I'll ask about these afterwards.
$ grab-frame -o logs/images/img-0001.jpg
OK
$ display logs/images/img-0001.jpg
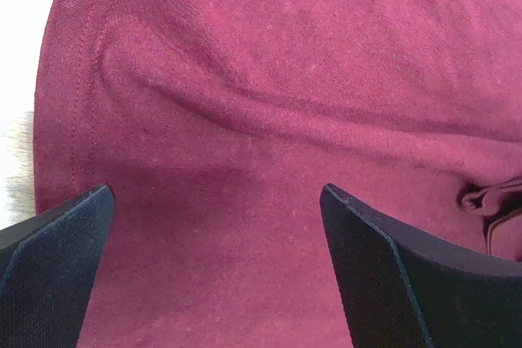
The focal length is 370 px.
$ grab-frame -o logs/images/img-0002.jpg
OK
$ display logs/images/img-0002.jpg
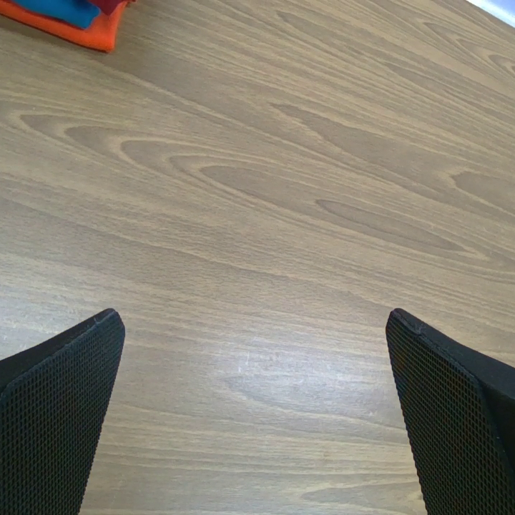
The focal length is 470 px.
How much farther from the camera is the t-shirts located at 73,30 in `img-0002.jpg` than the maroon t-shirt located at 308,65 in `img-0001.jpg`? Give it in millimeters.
130 mm
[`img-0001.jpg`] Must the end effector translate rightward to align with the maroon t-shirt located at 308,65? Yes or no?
Yes
